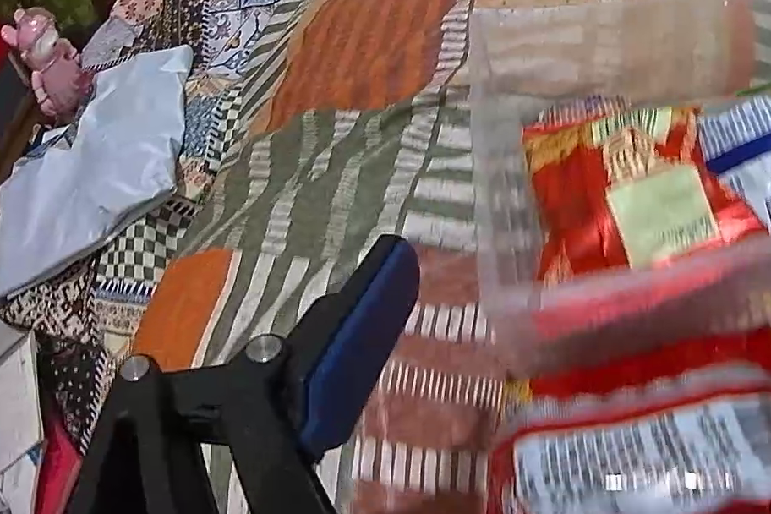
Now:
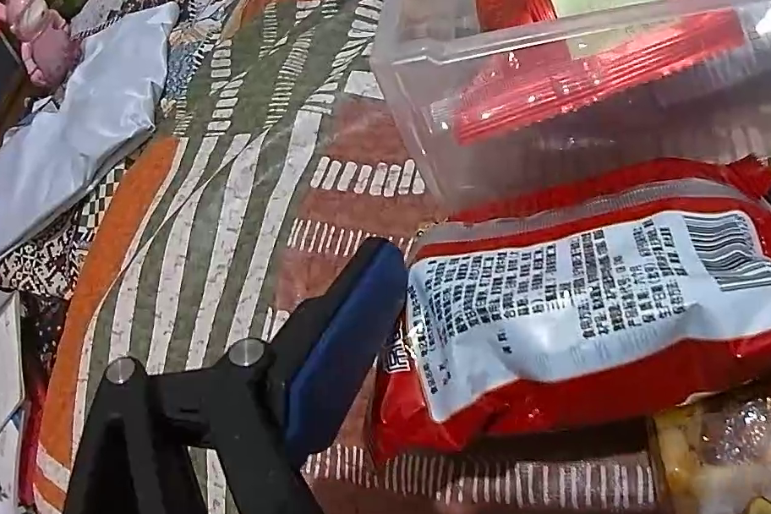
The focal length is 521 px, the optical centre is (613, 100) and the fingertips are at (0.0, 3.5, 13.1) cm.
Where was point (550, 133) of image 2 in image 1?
[614, 327]
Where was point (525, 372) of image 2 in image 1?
out of view
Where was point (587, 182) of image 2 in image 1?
[647, 356]
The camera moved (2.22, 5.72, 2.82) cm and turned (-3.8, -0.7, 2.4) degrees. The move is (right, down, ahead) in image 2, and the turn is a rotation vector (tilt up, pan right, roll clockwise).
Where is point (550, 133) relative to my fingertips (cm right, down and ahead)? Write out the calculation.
Same point in image 1: (614, 327)
Lens distortion: too large to triangulate
Estimated depth ≈ 14.3 cm
Right of the camera = (x - centre x) × depth / focal length = (550 - 613) × 14.3 / 521 = -1.7 cm
Down from the camera = (y - centre y) × depth / focal length = (133 - 100) × 14.3 / 521 = 0.9 cm
From the fingertips = (right, down, depth) - fingertips = (-1.7, 0.9, 14.3) - (0.0, 3.5, 13.1) = (-1.7, -2.6, 1.2) cm
Between the fingers? no
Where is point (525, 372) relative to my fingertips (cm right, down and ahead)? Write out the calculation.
Same point in image 1: out of view, so can't triangulate
Estimated depth ≈ 8.7 cm
Right of the camera ≈ -1.6 cm
Down from the camera ≈ 5.1 cm
From the fingertips = (right, down, depth) - fingertips = (-1.6, 5.1, 8.7) - (0.0, 3.5, 13.1) = (-1.6, 1.6, -4.4) cm
Between the fingers? maybe
